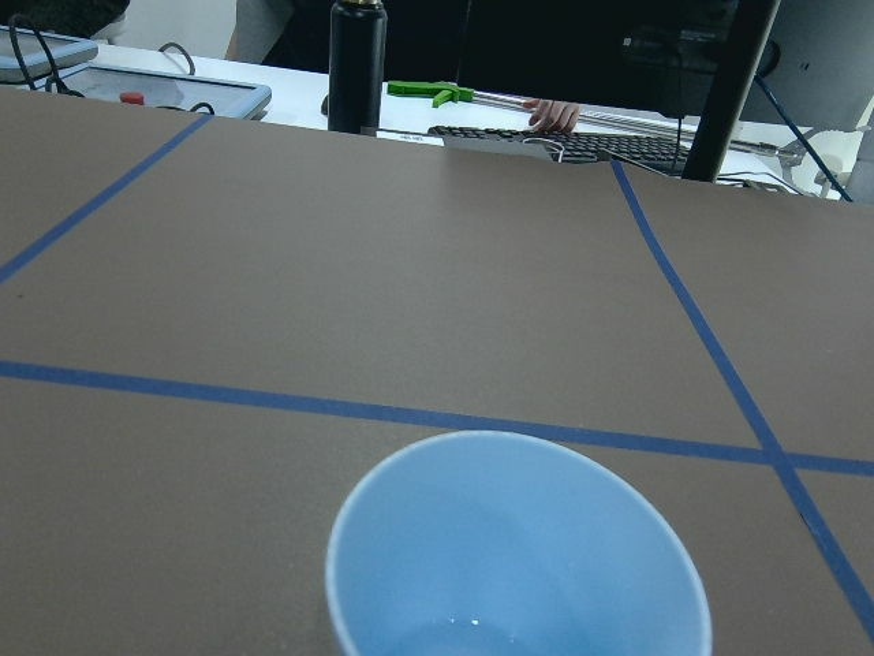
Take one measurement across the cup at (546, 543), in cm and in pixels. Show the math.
Real size ≈ 7.5 cm
Edge pixels: (329, 543), (680, 543)
Apparent size = 680 - 329 = 351 px
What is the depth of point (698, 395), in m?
0.33
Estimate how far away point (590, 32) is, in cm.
66.1
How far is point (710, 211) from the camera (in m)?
0.56
